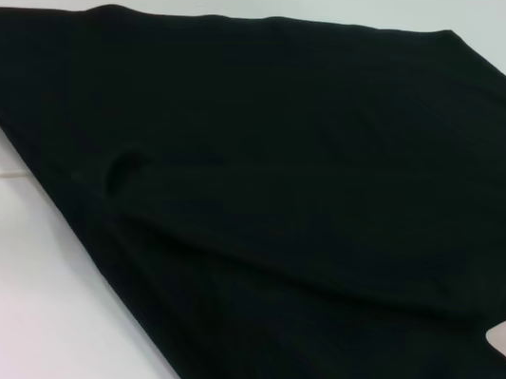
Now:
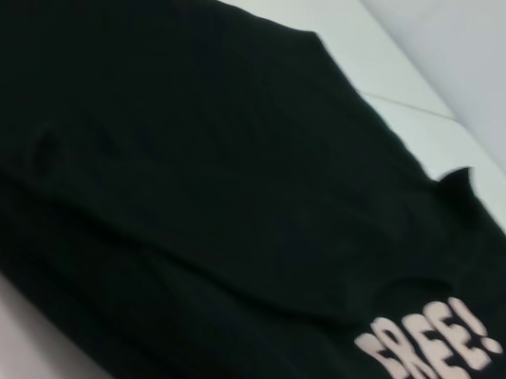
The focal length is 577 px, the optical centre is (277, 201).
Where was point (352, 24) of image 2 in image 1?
out of view
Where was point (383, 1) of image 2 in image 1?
out of view
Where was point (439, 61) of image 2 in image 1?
out of view
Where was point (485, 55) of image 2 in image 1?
out of view
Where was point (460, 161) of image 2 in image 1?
out of view
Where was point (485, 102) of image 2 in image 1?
out of view
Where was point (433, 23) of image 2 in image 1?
out of view
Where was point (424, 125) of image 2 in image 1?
out of view
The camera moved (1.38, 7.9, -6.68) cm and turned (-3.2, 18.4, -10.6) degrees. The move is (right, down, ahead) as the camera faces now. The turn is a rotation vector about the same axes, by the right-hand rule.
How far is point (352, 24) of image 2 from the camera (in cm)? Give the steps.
Match in image 1: out of view, so can't triangulate
Depth by eye ≈ 88.4 cm
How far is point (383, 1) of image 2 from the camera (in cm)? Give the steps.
Match in image 1: out of view, so can't triangulate
Depth by eye ≈ 101.3 cm
